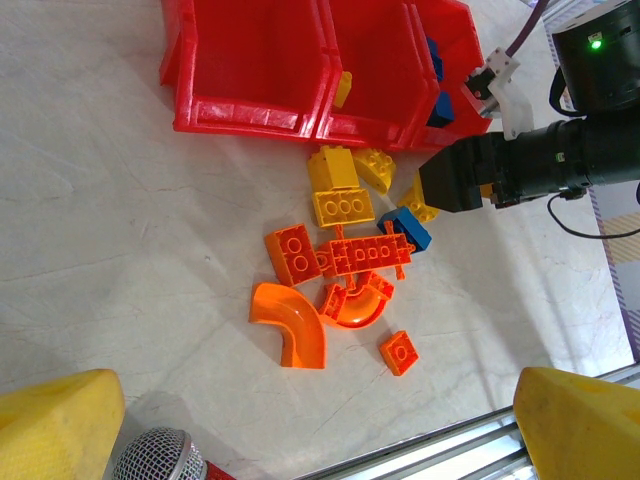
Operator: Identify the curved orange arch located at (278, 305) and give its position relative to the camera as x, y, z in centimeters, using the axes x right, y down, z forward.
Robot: (-2.9, 5.2, 31.9)
